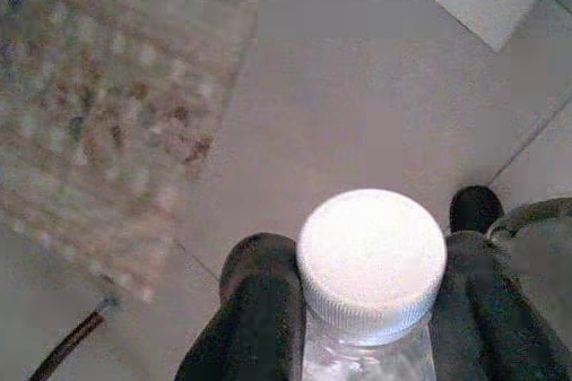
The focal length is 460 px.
1. I'm about to grab the white screw cap. How wide is it? Round it.
3 cm
2. From where this photo was taken, how far away is the white screw cap? Round it.
9 cm
